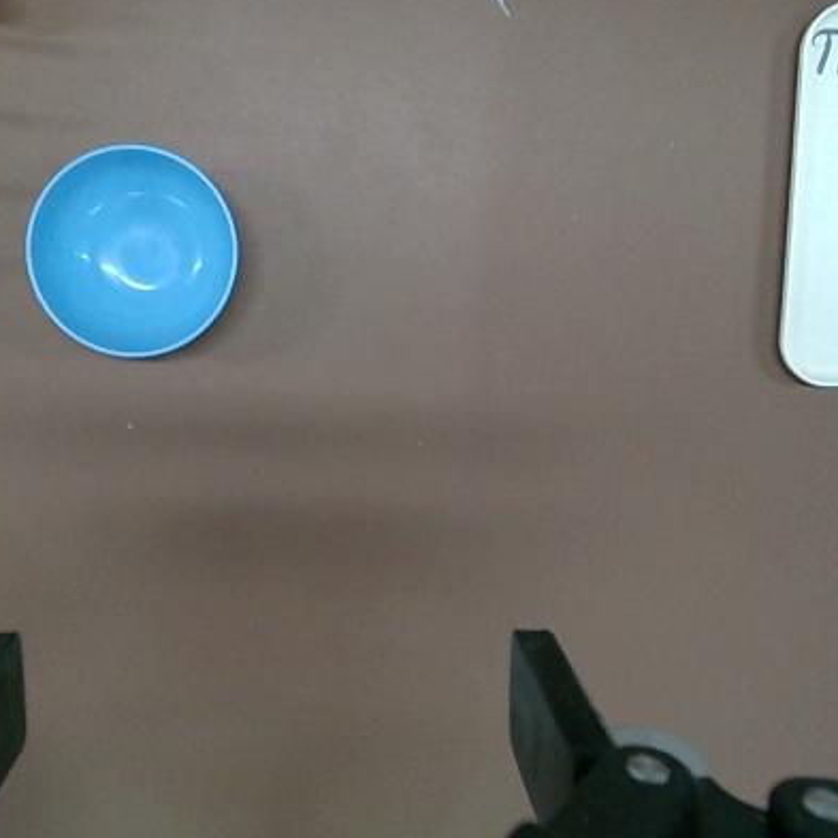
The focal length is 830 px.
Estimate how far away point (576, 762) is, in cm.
11.2
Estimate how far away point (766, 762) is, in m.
0.61
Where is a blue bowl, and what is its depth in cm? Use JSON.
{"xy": [133, 246], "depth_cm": 56.2}
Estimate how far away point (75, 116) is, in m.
0.57
